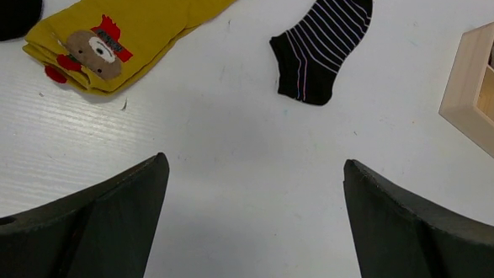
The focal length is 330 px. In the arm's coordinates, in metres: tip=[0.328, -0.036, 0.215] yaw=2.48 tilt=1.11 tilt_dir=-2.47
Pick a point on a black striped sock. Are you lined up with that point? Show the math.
Black striped sock: at (311, 51)
Spot straight below the gripper: (175, 174)
Offset right in the image ≈ 0.154 m
Offset up in the image ≈ 0.154 m
Image right, in the arm's axes = (cos(yaw), sin(yaw)) = (cos(2.48), sin(2.48)) = (-0.789, 0.614)
Image up, in the arm's axes = (-sin(yaw), cos(yaw)) = (-0.614, -0.789)
Move = offset right · image right + offset up · image up = 0.154 · (-0.789, 0.614) + 0.154 · (-0.614, -0.789) = (-0.216, -0.027) m
New position = tip + move = (0.328, -0.036) + (-0.216, -0.027) = (0.112, -0.063) m
Length of the move = √((-0.216)² + (-0.027)²) = 0.218 m
Lined up (within 0.02 m)? 0.218 ≥ 0.02, so no
